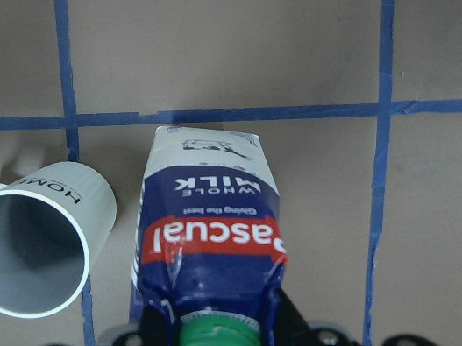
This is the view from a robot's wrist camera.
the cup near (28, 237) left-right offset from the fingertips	left by 5.3 in
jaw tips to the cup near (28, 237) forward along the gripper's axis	6.2 in
